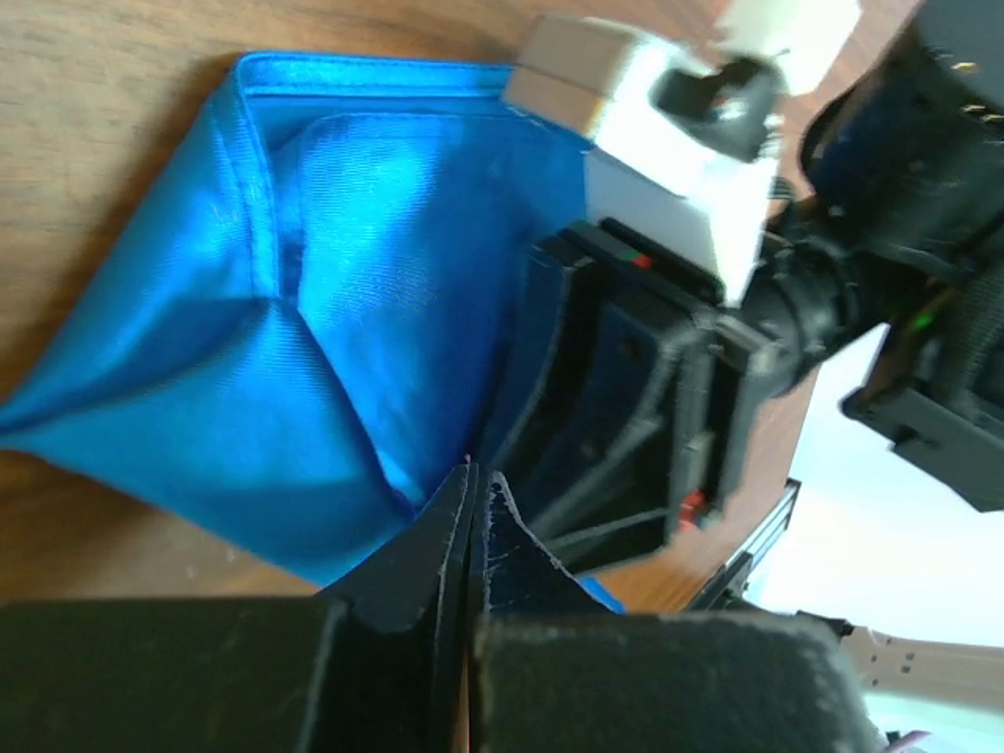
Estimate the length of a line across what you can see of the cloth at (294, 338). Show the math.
Physical size ≈ 12.9 cm
Endpoints: (177, 511), (479, 66)
Apparent size = √((479 − 177)² + (511 − 66)²) = 538 px
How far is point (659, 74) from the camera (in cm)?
12.8
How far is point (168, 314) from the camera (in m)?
0.11
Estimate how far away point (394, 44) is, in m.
0.15
